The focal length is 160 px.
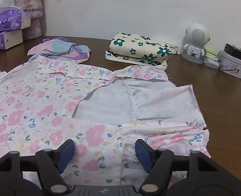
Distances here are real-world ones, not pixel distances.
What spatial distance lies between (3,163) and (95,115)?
0.14 metres

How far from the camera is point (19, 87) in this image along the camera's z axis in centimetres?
24.0

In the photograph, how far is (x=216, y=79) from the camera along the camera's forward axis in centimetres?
38.6

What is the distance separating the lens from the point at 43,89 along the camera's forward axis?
0.775ft

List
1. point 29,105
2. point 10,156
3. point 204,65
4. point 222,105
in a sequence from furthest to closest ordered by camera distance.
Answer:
point 204,65, point 222,105, point 29,105, point 10,156

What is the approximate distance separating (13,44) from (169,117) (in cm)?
59.4

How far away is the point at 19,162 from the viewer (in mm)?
64

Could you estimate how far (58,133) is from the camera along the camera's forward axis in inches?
6.45

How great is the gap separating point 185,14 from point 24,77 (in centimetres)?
54.1

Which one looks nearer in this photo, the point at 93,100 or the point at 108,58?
the point at 93,100

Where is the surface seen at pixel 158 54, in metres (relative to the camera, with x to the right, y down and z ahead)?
(0.093, -0.103, 0.354)

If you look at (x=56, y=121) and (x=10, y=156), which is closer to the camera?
(x=10, y=156)

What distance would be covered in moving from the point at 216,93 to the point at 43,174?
36.4 centimetres

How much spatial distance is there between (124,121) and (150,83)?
0.11m

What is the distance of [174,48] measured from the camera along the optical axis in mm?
510

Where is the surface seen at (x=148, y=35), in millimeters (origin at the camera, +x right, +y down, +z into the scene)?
(107, -236, 551)

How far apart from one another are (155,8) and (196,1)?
0.522 ft

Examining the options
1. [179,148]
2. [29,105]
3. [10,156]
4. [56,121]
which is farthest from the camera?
[29,105]

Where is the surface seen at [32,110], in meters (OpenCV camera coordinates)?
(-0.122, 0.016, 0.193)

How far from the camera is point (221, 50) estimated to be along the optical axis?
481 mm

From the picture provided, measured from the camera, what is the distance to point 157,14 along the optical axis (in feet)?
1.65

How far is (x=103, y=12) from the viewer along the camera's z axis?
54.2cm

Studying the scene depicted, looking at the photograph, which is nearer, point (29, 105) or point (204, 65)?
point (29, 105)
